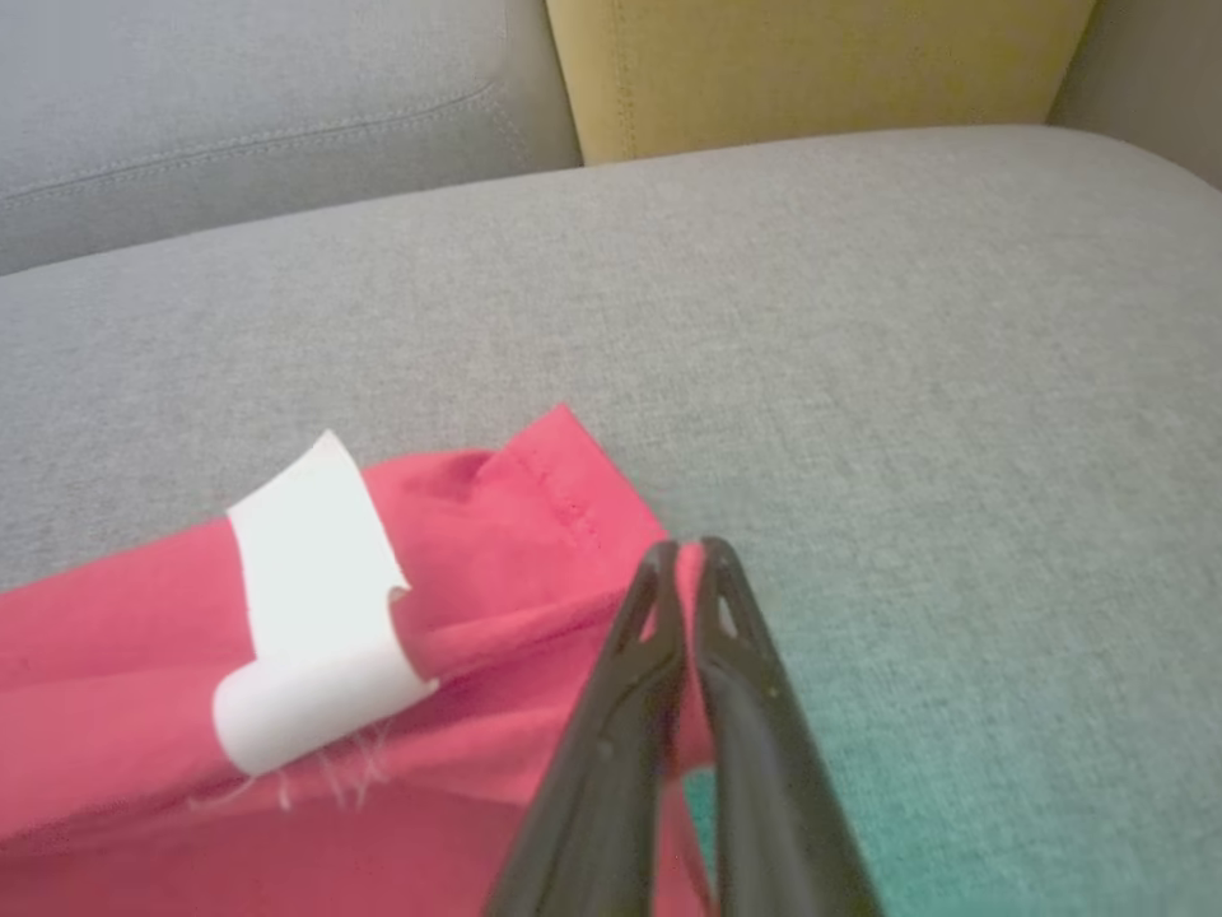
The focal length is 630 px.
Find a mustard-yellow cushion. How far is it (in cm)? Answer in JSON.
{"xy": [699, 74], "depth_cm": 33.4}
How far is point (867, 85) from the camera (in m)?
0.351
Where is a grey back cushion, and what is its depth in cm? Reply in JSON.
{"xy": [948, 361], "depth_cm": 19.0}
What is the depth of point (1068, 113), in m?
0.399
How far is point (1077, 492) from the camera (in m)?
0.165
